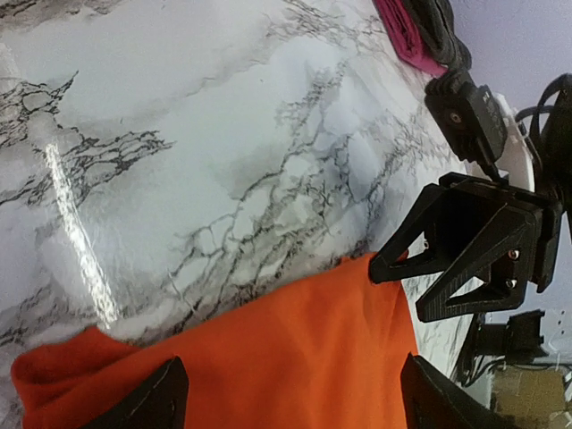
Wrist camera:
side-to-side offset of the orange T-shirt seen at (310, 355) from fingertips
Right by 0.9 centimeters.
How much approach distance remains between the fingertips and the dark grey cloth seen at (432, 15)?
31.8 centimeters.
How much does the wrist need to advance for the fingertips to be even with the orange T-shirt seen at (310, 355)?
4.0 centimeters.
Which way should I jog the tool to line it up with the dark grey cloth seen at (432, 15), left or right?
Right.
Up or down, and how much, to bring the fingers in line with the dark grey cloth seen at (432, 15) in the wrist camera picture?
Up by 20.3 centimeters.
